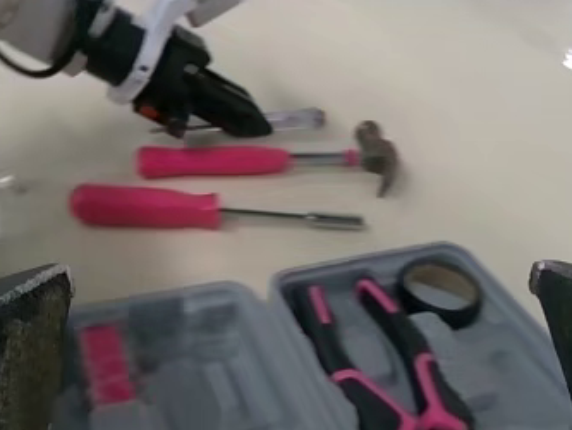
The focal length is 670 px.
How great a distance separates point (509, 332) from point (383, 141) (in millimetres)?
186

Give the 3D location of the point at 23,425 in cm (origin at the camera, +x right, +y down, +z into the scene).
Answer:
(-3.1, 2.5, 7.6)

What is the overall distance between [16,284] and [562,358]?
77 millimetres

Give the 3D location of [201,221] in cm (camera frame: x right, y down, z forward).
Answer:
(-5.0, 0.4, 39.1)

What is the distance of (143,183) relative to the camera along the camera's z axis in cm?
42.8

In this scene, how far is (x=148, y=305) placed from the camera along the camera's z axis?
0.307m

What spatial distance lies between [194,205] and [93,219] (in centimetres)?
5.9

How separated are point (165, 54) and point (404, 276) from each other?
0.696 ft

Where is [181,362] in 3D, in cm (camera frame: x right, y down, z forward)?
(-4.7, 6.5, 29.3)

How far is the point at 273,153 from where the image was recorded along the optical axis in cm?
45.0

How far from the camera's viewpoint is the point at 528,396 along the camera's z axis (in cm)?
30.6

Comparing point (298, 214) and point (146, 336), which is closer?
point (146, 336)

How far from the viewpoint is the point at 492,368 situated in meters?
0.318

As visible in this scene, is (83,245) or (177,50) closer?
(83,245)

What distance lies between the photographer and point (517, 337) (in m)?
0.335

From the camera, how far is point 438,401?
286 millimetres

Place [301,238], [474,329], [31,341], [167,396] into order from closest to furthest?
[31,341]
[167,396]
[474,329]
[301,238]

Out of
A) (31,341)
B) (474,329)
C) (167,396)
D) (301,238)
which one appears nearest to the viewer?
(31,341)

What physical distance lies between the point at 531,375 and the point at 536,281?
0.761ft

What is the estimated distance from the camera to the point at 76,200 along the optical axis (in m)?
0.382

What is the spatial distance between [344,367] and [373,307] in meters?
0.047

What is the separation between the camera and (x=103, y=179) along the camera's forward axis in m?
0.424

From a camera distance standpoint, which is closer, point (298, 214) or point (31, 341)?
point (31, 341)
